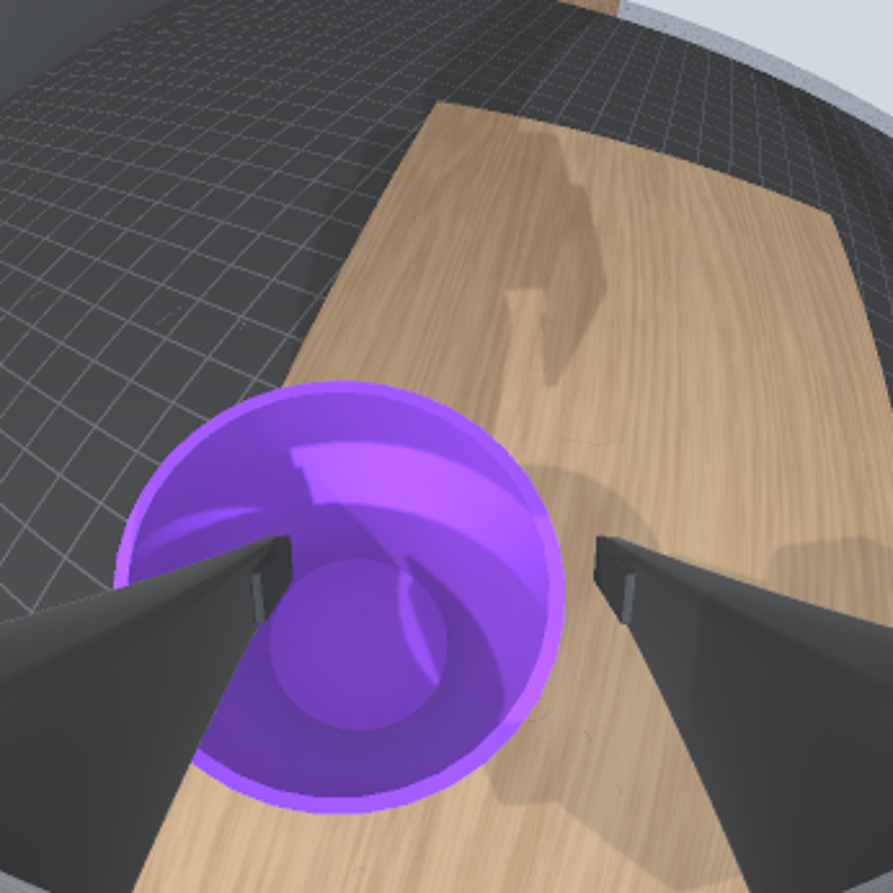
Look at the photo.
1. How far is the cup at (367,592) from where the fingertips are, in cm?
5.5 centimeters
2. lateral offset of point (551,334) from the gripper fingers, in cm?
4.5 centimeters to the right
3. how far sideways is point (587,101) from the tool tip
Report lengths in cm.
10.3 centimeters to the right
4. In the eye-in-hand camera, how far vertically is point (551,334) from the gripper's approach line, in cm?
5.4 centimeters up
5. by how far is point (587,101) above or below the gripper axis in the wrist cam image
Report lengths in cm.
22.9 centimeters up
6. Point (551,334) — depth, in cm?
23.8 centimeters
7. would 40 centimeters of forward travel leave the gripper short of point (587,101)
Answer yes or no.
no
